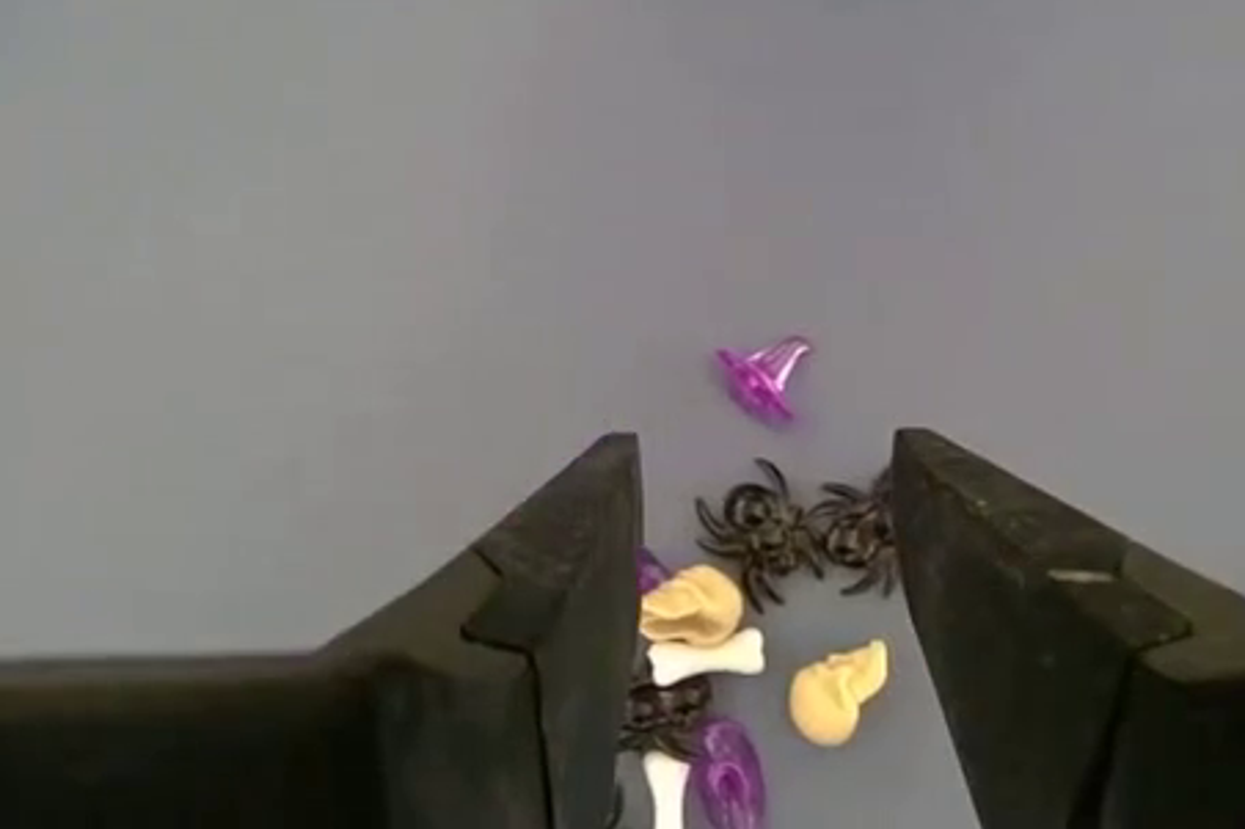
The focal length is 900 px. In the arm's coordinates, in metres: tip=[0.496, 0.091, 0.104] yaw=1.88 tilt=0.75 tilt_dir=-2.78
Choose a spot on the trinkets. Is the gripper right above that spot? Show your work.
Trinkets: pixel (703, 662)
Spot straight below the gripper: (748, 589)
Offset right in the image ≈ -0.010 m
Offset up in the image ≈ -0.016 m
Image right, in the arm's axes = (cos(yaw), sin(yaw)) = (cos(1.88), sin(1.88)) = (-0.304, 0.953)
Image up, in the arm's axes = (-sin(yaw), cos(yaw)) = (-0.953, -0.304)
Move = offset right × image right + offset up × image up = -0.010 × (-0.304, 0.953) + (-0.016) × (-0.953, -0.304) = (0.018, -0.005) m
New position = tip + move = (0.496, 0.091) + (0.018, -0.005) = (0.514, 0.086) m
Length of the move = √(0.018² + (-0.005)²) = 0.019 m
Lined up (within 0.02 m)? 0.019 < 0.02, so yes
